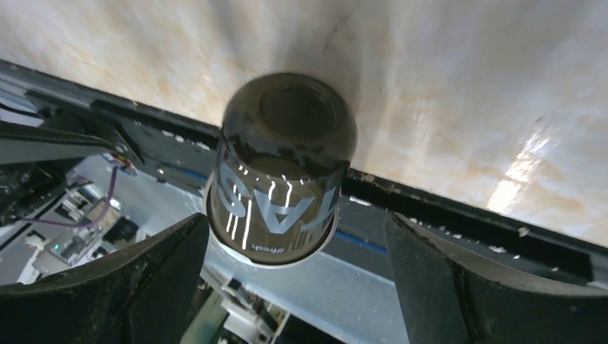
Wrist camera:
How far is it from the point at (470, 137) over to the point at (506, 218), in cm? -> The distance is about 6.9 cm.
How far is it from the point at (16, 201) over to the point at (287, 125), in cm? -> The distance is about 35.5 cm.
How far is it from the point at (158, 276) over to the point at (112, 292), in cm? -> The distance is about 2.3 cm.
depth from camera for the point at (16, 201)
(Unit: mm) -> About 328 mm from the camera.
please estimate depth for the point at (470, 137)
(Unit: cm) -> Around 14.8 cm.
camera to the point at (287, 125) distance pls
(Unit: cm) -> Estimated at 14.6 cm.
